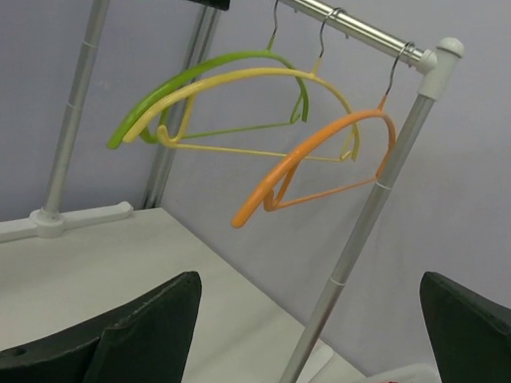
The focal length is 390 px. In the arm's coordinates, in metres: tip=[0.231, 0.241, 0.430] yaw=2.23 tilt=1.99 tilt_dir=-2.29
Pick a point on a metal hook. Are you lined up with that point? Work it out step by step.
Metal hook: at (337, 11)
Going straight down, the gripper lands: below the image
Error right in the image ~ -0.024 m
Error up in the image ~ 0.378 m
Image right, in the arm's axes = (cos(yaw), sin(yaw)) = (cos(2.23), sin(2.23)) = (-0.612, 0.790)
Image up, in the arm's axes = (-sin(yaw), cos(yaw)) = (-0.790, -0.612)
Move = error right * image right + error up * image up = -0.024 * (-0.612, 0.790) + 0.378 * (-0.790, -0.612) = (-0.284, -0.250) m
Goal = tip + move = (0.231, 0.241) + (-0.284, -0.250) = (-0.053, -0.009) m
Length of the move = sqrt((-0.284)**2 + (-0.250)**2) = 0.378 m
Lined up (within 0.02 m)? 0.378 >= 0.02, so no
